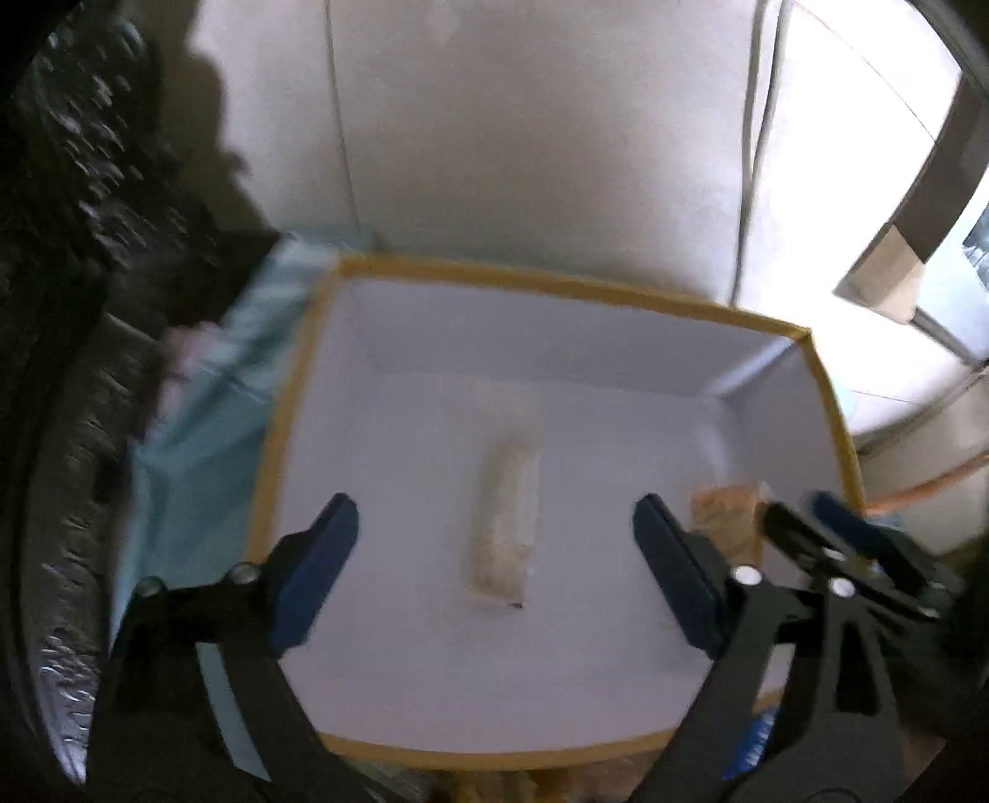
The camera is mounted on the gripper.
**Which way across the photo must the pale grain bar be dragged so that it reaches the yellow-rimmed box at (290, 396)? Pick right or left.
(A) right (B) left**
B

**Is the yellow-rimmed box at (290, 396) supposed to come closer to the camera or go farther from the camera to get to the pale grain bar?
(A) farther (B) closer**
A

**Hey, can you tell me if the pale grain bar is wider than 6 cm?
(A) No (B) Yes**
A

